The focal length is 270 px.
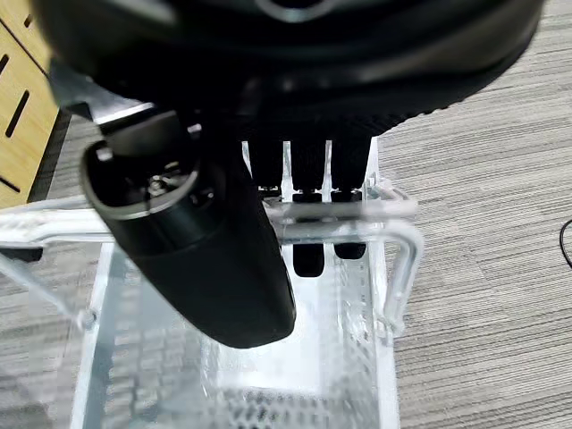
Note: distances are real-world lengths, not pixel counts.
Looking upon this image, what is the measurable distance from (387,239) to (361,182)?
0.03 m

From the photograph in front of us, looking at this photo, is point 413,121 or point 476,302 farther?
point 413,121

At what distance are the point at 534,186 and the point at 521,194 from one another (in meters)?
0.04

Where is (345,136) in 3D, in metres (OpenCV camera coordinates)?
(0.020, -0.028, 0.089)

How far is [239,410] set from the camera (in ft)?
1.27

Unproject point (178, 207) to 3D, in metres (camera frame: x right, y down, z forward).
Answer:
(-0.020, -0.003, 0.051)

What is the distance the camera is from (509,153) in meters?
0.72

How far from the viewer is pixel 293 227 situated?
0.10 metres

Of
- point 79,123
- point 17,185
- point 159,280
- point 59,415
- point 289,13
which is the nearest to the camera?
point 289,13

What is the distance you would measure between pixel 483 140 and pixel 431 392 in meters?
0.66

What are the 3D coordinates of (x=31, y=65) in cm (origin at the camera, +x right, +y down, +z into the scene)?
(-77.2, -47.7, 81.4)

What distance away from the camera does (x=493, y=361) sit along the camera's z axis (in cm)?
50.6

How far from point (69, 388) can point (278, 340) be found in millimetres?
740

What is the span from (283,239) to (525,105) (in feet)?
3.44

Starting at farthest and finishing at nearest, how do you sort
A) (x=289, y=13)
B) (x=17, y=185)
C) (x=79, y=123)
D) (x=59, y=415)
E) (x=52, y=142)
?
(x=79, y=123) > (x=52, y=142) > (x=17, y=185) > (x=59, y=415) > (x=289, y=13)

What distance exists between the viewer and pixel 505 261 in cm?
58.6

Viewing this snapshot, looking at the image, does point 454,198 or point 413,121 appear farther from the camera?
point 413,121

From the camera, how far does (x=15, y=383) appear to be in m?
0.60

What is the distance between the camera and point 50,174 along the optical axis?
83.5cm

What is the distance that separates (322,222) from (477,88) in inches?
2.24

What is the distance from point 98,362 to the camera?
23.8 centimetres

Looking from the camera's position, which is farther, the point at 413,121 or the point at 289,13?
the point at 413,121

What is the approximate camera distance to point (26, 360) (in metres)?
0.62
